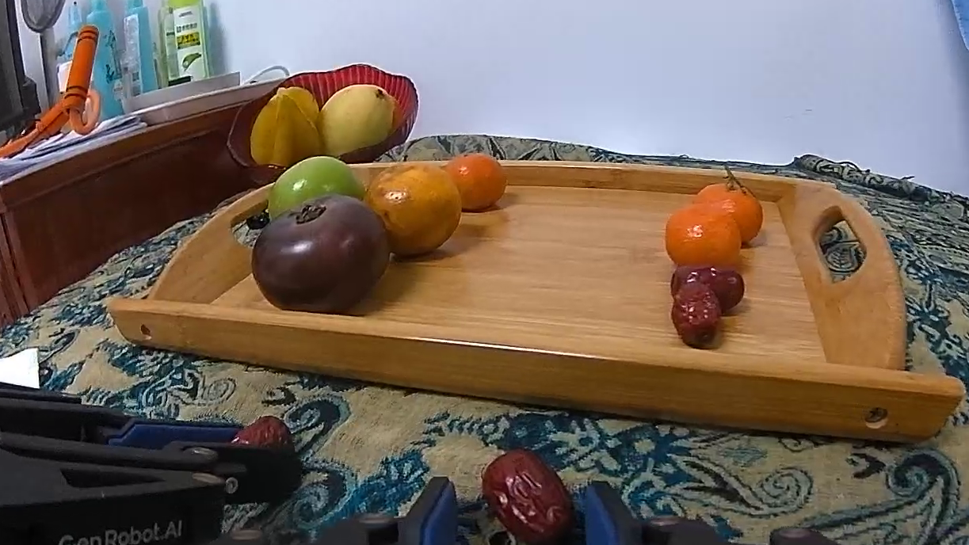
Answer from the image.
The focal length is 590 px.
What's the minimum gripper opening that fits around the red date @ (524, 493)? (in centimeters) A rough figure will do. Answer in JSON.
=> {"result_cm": 2}
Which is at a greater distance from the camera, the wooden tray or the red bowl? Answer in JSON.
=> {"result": "red bowl"}
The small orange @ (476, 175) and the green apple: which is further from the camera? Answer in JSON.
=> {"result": "small orange"}
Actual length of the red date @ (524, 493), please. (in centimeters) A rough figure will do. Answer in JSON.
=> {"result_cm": 3}
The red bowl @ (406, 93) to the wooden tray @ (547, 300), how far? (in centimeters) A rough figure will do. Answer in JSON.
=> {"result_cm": 46}
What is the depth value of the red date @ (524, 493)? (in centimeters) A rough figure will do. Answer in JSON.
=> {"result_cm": 16}
